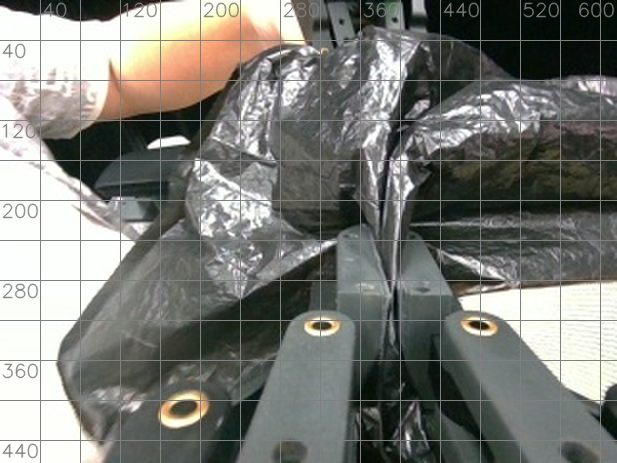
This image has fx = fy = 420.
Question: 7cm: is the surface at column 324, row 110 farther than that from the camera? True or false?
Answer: True.

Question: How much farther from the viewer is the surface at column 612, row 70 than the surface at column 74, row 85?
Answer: The surface at column 612, row 70 sits 79.9cm further back.

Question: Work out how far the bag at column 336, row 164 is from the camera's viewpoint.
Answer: Approximately 10.5cm.

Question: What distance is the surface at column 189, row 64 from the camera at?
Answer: It's roughly 43.8cm from the lens.

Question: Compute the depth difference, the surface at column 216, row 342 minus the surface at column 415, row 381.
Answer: by 4.9cm

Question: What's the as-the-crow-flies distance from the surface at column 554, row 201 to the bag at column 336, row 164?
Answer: Roughly 6.8cm in a straight line.

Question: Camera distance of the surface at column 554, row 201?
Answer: Roughly 11.9cm from the viewpoint.

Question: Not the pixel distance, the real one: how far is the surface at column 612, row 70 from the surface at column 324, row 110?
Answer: Approximately 154.8cm.

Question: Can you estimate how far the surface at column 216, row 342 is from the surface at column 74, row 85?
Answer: Estimated: 41.7cm.

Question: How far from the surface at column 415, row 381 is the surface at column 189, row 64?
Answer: Roughly 43.2cm.

